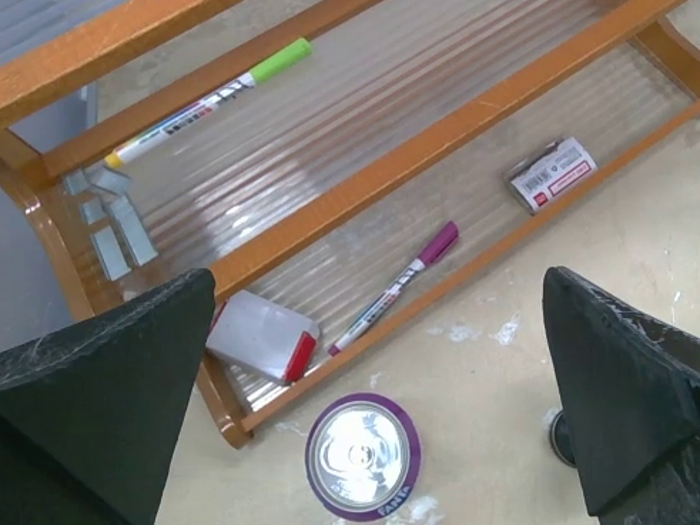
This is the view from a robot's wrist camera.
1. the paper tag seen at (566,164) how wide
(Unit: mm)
approximately 33 millimeters
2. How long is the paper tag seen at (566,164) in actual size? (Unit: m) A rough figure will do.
approximately 0.07 meters
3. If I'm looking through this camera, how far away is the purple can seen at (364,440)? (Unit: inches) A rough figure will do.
approximately 12 inches
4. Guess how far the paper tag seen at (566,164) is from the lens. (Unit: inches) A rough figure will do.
approximately 18 inches
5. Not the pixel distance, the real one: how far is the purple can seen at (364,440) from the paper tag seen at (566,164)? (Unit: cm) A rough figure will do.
approximately 28 centimeters
